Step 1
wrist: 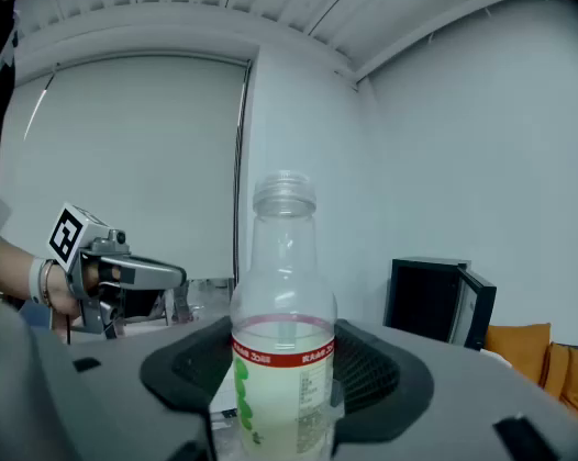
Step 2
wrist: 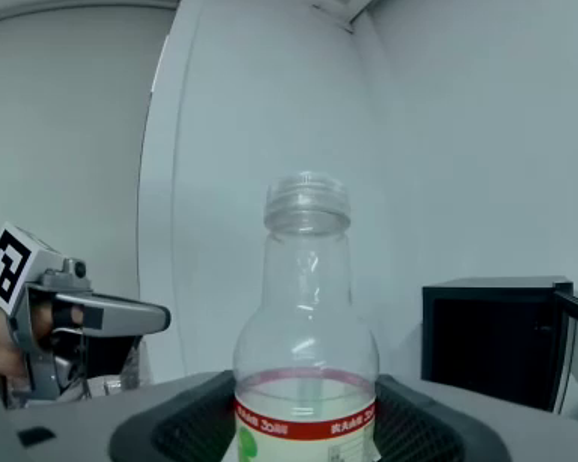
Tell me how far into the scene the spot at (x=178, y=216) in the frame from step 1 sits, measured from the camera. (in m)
0.84
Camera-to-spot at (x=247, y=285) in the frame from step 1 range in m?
0.08
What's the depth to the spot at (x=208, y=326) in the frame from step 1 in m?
0.07
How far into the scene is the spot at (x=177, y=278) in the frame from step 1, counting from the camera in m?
0.17
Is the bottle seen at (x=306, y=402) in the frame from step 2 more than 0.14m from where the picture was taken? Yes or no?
No
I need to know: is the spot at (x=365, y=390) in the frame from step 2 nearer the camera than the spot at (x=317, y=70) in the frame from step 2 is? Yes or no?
Yes
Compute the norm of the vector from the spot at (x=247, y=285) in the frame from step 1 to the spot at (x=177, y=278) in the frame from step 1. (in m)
0.15
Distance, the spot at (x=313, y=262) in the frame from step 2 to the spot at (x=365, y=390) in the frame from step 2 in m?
0.05
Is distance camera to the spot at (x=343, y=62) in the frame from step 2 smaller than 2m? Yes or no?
Yes
